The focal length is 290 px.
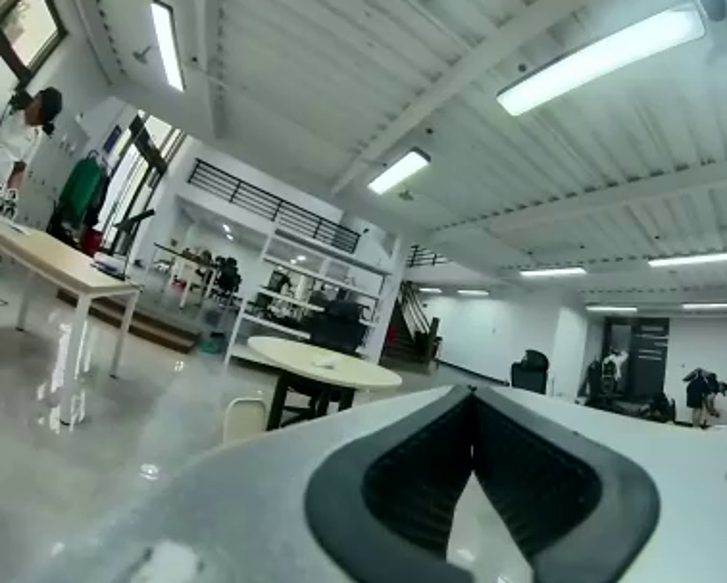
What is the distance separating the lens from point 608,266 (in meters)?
3.62

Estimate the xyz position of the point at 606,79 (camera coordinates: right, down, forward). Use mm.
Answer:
(1467, -1362, 1097)

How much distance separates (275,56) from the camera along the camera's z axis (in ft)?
7.33

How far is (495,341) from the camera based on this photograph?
6.06 metres

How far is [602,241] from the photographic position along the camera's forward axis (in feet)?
10.26

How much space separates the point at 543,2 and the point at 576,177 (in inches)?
72.79

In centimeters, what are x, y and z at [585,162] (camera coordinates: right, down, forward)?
(195.8, -116.0, 192.6)

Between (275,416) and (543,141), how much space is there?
9.543ft

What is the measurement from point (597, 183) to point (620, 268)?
7.749ft

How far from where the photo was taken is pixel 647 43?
1.842 ft

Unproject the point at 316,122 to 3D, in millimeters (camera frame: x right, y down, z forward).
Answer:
(-641, -1897, 3116)

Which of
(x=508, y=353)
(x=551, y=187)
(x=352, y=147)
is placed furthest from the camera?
(x=508, y=353)

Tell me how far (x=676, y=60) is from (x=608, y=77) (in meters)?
0.46

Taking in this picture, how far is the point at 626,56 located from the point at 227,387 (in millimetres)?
3994

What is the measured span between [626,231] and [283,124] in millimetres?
4636

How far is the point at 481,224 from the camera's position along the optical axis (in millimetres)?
3884

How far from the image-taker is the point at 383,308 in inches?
190.26

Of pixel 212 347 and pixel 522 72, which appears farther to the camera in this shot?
pixel 212 347

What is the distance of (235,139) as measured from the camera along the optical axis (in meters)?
4.12

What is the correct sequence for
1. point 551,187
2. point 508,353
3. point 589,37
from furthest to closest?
1. point 508,353
2. point 551,187
3. point 589,37

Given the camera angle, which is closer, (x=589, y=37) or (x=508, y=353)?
(x=589, y=37)

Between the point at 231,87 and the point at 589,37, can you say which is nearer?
the point at 589,37

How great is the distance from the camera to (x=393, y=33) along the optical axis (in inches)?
61.60
